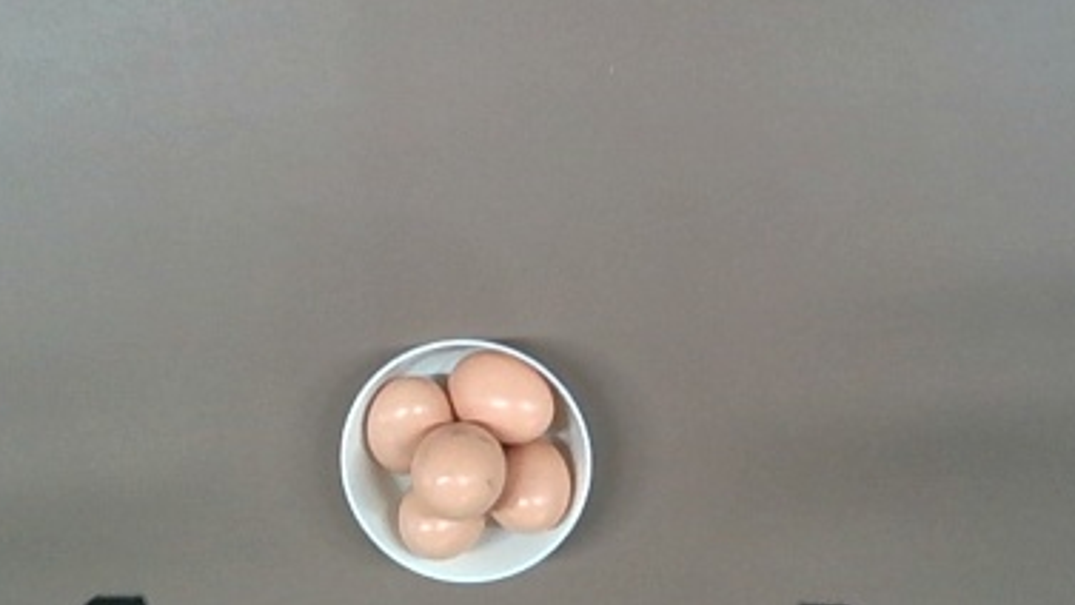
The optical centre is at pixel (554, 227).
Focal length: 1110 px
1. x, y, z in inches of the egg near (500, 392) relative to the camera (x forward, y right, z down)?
20.0, -1.0, 3.0
